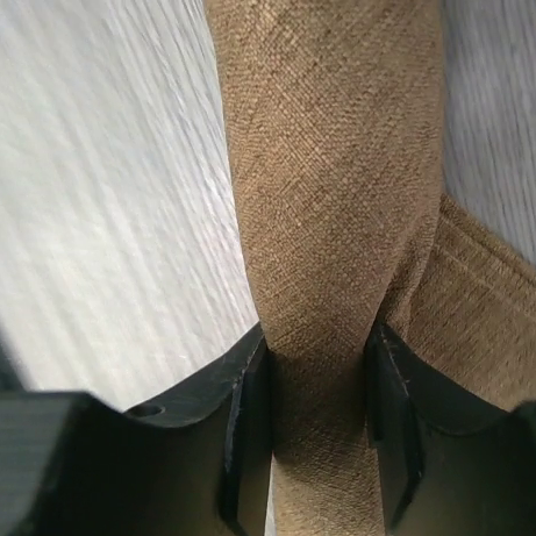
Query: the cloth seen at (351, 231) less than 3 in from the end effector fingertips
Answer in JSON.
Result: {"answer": true}
